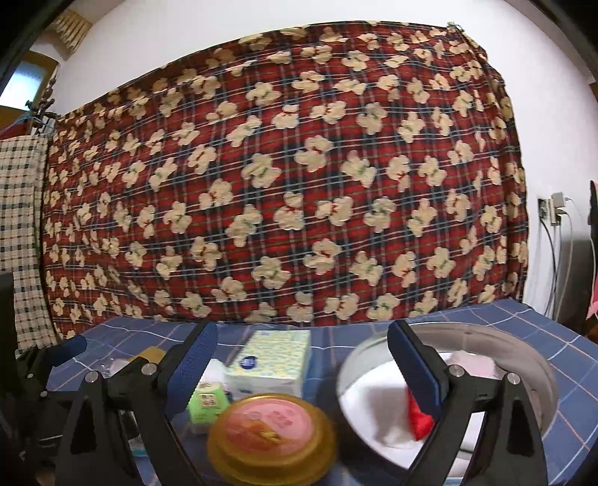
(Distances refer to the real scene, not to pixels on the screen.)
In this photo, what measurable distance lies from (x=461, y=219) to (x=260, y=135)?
0.493 m

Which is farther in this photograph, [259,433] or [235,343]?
[235,343]

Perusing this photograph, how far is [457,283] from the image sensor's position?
0.469 metres

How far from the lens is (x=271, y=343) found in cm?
31.4

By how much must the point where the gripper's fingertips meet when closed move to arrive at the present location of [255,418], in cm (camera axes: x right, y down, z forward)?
(-4.3, 11.0, 3.9)

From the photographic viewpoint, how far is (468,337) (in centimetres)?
27.3

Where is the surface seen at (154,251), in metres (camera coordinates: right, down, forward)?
(-0.352, -0.014, 0.467)

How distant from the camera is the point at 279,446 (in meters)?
0.135

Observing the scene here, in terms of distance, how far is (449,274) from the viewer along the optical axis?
46.8 centimetres

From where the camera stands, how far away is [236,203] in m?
0.442

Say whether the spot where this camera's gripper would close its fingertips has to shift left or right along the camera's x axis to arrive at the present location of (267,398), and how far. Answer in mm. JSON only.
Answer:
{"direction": "left", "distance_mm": 35}

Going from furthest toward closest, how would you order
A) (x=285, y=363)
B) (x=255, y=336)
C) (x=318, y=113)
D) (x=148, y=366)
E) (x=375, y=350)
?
(x=318, y=113) > (x=255, y=336) > (x=375, y=350) > (x=285, y=363) > (x=148, y=366)

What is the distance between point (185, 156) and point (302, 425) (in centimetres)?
53.5

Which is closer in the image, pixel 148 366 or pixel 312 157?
pixel 148 366

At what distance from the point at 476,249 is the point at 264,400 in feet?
1.890

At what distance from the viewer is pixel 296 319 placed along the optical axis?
0.505 meters

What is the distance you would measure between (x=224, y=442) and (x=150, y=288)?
48.3cm

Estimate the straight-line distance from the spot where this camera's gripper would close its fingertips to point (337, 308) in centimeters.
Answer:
38.4

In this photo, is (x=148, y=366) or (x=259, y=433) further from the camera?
(x=259, y=433)

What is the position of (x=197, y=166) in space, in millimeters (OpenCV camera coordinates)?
(-225, -195, 431)

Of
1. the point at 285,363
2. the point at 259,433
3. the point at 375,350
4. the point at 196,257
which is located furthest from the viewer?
the point at 196,257

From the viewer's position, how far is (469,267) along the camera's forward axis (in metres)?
0.463

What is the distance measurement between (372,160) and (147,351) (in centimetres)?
55.8

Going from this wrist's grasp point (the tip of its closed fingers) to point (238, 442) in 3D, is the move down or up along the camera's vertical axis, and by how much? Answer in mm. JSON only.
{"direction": "down", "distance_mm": 114}

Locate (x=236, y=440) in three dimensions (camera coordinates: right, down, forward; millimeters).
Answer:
(-54, 150, 139)

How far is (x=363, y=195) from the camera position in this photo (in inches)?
17.56

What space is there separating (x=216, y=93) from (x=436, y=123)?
541mm
